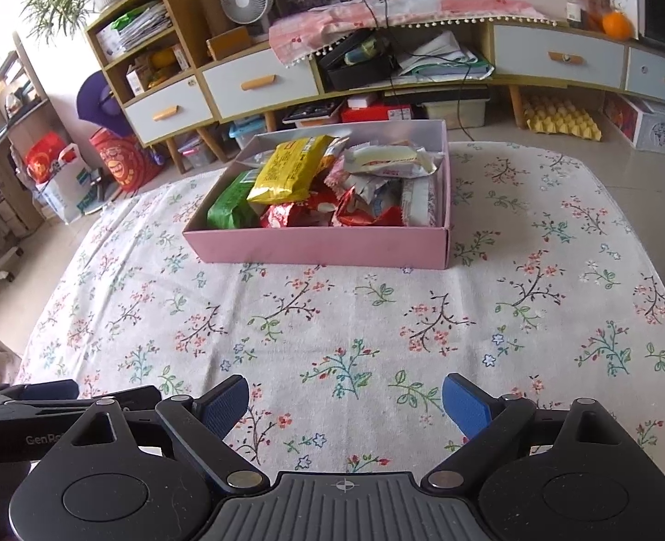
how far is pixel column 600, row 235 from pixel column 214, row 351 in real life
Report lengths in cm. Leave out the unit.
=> 37.1
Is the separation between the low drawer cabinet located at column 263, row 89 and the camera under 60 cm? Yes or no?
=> No.
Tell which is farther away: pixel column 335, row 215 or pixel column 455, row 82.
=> pixel column 455, row 82
